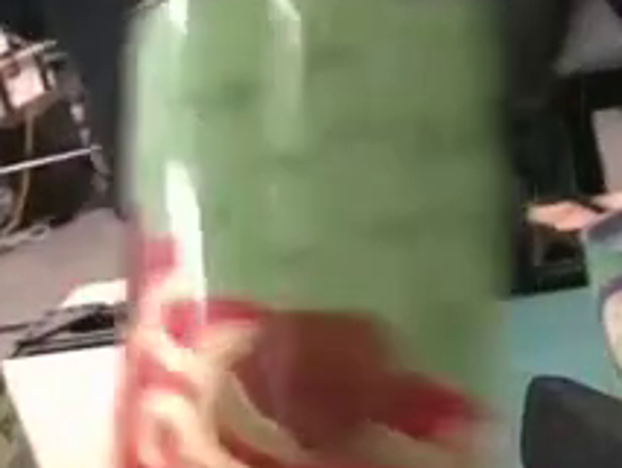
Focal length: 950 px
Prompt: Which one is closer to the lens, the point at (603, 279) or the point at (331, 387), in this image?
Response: point at (331, 387)

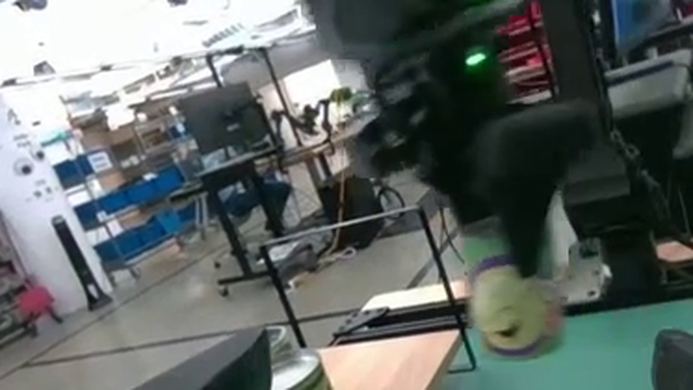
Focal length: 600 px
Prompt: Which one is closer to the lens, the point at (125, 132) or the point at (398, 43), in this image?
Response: point at (398, 43)

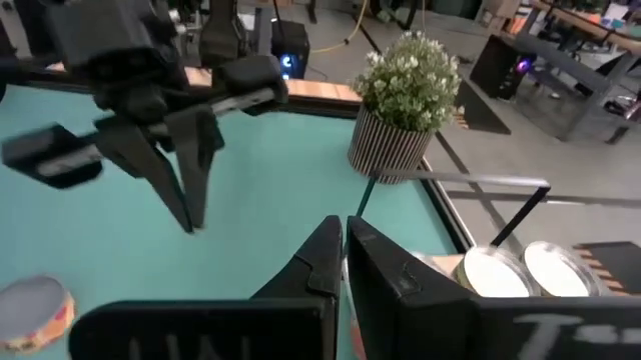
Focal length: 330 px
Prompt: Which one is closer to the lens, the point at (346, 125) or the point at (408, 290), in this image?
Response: point at (408, 290)

